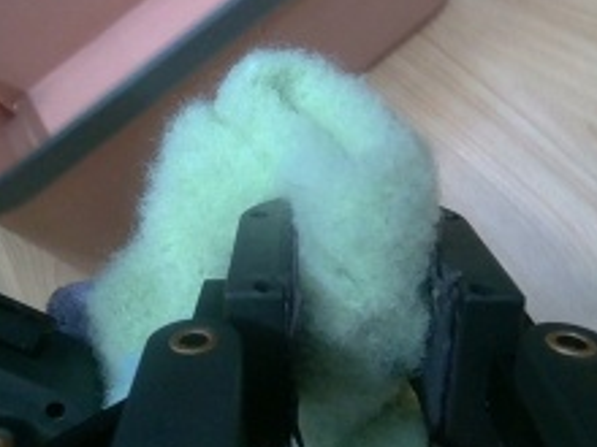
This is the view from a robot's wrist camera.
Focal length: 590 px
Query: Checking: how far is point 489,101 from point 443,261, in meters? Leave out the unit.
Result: 0.206
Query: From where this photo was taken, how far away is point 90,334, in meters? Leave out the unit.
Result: 0.094
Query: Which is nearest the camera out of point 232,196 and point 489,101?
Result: point 232,196
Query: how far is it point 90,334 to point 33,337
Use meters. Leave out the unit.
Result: 0.015
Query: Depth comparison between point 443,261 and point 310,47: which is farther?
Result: point 310,47
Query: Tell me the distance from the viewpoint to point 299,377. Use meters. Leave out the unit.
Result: 0.085
